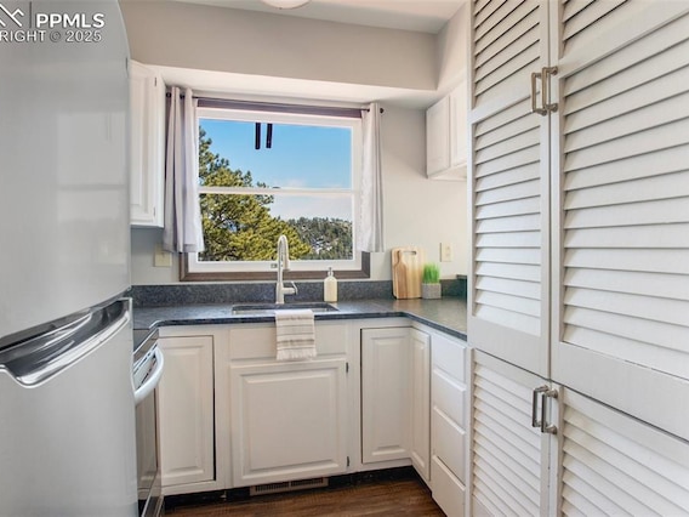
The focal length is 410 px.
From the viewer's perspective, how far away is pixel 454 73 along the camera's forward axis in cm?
223

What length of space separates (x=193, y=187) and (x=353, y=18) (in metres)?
1.29

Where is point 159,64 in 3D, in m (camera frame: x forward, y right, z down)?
(2.05, -0.93, -0.97)

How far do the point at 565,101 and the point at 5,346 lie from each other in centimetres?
120

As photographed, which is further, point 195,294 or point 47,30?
point 195,294

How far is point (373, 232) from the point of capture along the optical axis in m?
2.55

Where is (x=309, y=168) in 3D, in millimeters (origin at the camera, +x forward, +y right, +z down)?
(2691, -228, -594)

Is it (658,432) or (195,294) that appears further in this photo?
(195,294)

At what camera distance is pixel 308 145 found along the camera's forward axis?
268cm

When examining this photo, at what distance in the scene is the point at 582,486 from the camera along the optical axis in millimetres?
982

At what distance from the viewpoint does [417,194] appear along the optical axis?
2.75 meters

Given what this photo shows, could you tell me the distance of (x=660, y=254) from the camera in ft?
2.60

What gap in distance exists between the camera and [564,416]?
103 centimetres

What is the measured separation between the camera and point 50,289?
1.79 feet

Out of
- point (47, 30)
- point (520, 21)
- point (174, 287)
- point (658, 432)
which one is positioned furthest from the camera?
point (174, 287)

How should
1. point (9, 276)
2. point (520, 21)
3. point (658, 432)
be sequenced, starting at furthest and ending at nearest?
point (520, 21)
point (658, 432)
point (9, 276)

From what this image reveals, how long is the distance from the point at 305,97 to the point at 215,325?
4.89ft

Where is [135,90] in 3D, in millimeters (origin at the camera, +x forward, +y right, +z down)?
(2030, -1041, -835)

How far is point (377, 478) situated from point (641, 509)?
1548 millimetres

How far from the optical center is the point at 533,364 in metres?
1.13

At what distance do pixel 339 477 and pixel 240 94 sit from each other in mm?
2226

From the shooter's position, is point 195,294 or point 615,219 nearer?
point 615,219

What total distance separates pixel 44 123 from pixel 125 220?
0.38 metres
